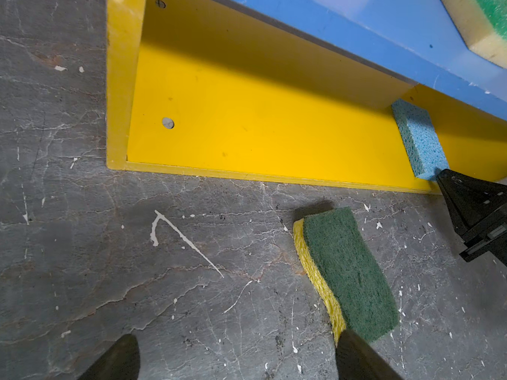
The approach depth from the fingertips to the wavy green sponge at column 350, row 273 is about 11.3cm.
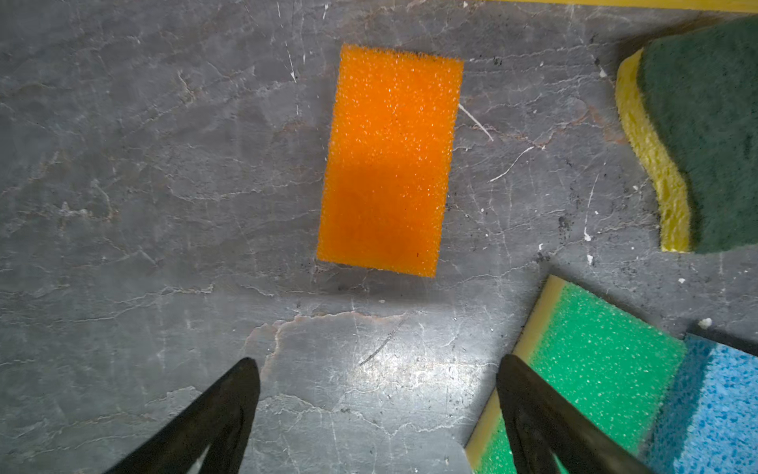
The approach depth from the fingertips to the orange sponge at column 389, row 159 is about 8.5cm.
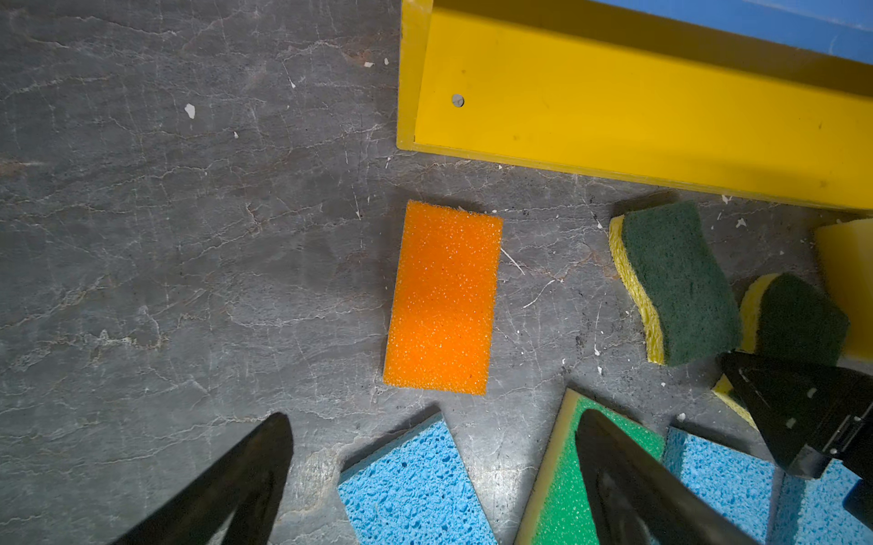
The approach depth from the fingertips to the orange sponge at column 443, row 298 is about 10.9cm.
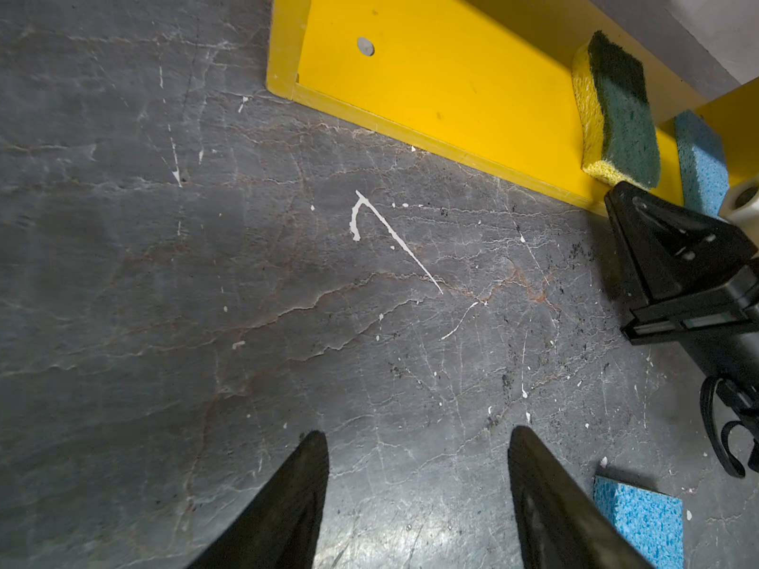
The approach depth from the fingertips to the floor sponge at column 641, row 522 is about 5.1cm.
